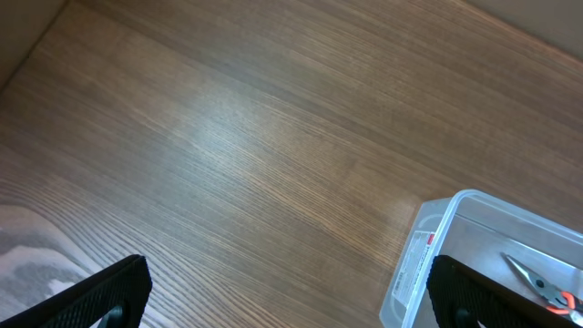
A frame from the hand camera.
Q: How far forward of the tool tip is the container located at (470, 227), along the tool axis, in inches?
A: 9.2
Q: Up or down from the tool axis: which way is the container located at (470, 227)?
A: down
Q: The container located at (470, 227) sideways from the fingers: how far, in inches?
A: 9.1 right
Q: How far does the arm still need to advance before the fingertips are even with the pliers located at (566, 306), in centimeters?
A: 17.3
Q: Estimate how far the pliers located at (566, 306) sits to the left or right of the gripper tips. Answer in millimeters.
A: 331 right
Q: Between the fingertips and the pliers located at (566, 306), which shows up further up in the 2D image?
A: the fingertips
